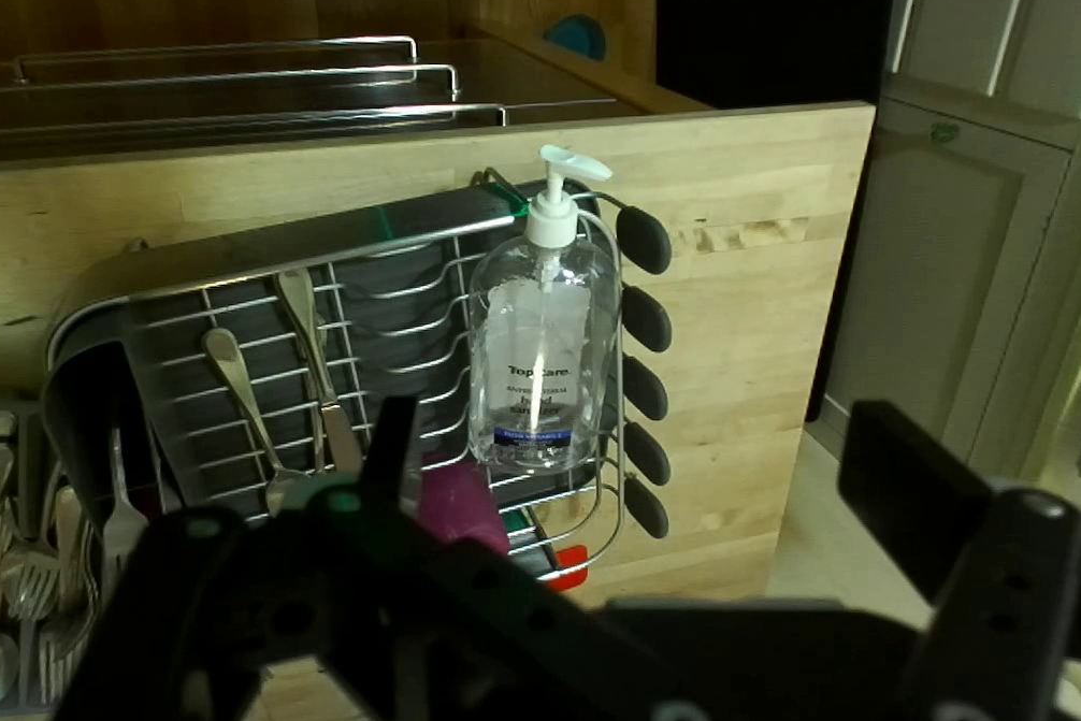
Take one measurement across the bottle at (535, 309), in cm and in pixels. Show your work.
Real span ≈ 9.6 cm
Opposite edges: (470, 309), (618, 309)
Apparent span = 618 - 470 = 148 px
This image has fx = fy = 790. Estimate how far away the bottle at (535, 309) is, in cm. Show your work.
Depth = focal length · real span / apparent span = 790 · 9.6 / 148 = 51.2 cm
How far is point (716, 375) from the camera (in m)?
0.74
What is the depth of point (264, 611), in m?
0.11
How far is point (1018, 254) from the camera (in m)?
0.97
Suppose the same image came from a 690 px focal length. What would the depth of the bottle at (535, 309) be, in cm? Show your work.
Depth = focal length · real span / apparent span = 690 · 9.6 / 148 = 44.8 cm
